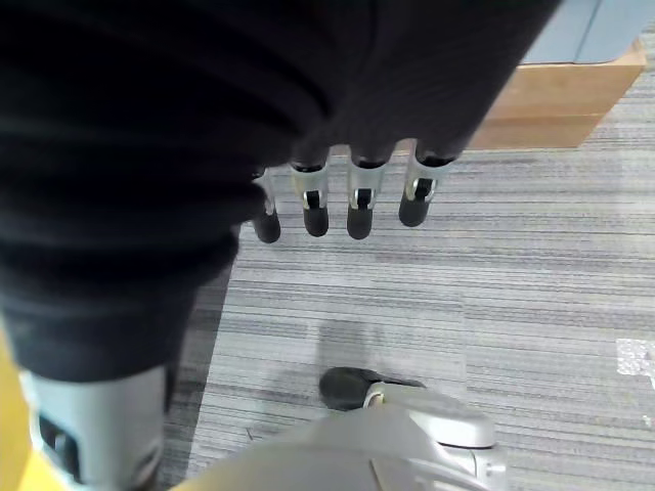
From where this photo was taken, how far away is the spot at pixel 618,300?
545 mm
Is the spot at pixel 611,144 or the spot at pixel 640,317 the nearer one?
The spot at pixel 640,317
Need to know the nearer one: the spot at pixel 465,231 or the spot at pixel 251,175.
The spot at pixel 251,175
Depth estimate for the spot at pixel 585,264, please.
571 mm
